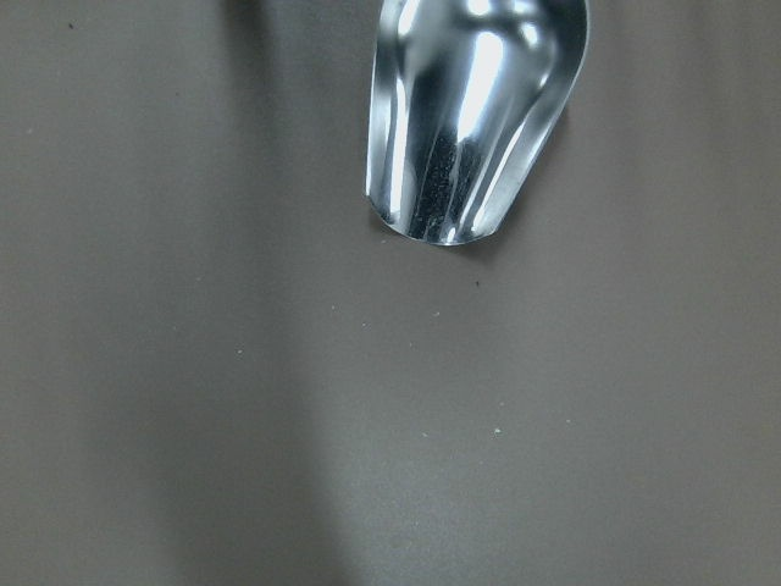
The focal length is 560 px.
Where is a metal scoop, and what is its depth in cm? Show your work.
Position in the image: (476, 116)
Endpoints: (369, 116), (555, 125)
Span in pixels = √((555 - 369)² + (125 - 116)²) = 186 px
Actual span ≈ 9.3 cm
Depth = focal length × actual span / span in pixels = 560 × 9.3 / 186 = 28.0 cm
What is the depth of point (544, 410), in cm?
30.2
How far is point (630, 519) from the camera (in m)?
0.304
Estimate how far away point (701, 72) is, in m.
0.301
